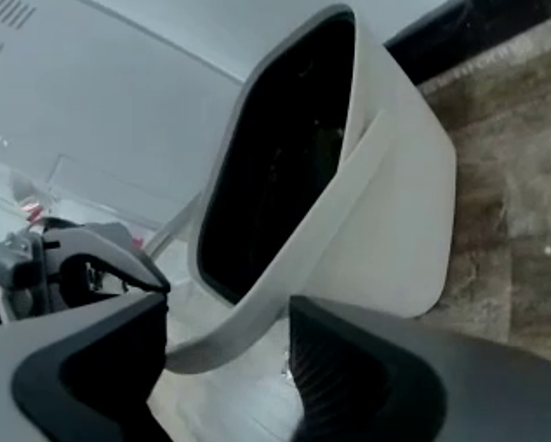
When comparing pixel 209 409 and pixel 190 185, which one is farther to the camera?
pixel 209 409

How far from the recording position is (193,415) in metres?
0.550

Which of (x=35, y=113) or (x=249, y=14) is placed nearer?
(x=35, y=113)

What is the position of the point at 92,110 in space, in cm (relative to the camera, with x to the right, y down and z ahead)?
(-23.7, -13.9, 27.1)

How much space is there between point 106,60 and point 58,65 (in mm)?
70

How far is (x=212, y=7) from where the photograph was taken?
0.278 metres

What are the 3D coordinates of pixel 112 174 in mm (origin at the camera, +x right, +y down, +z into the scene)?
(-206, -53, 288)

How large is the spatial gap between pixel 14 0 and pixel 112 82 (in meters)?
0.215

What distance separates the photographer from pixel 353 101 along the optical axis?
140 mm

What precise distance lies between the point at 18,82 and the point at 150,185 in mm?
229

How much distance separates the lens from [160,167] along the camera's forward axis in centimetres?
33.1

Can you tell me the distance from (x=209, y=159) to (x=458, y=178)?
13.19 inches

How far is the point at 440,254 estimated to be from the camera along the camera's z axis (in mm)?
253

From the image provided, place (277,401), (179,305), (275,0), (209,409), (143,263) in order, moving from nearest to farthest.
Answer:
1. (143,263)
2. (275,0)
3. (277,401)
4. (209,409)
5. (179,305)

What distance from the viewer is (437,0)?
0.230m

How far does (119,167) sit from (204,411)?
1.814ft

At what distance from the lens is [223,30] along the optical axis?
1.036 feet

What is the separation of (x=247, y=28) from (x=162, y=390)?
3.075ft

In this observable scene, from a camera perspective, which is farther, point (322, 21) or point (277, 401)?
point (277, 401)

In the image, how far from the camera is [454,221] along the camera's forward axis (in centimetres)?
28.6

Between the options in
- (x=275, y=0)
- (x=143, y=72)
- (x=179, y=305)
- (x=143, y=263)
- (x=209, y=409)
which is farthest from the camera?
(x=179, y=305)

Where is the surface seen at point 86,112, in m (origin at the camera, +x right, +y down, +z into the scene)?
(-0.244, -0.135, 0.266)

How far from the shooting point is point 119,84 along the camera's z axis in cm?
29.2
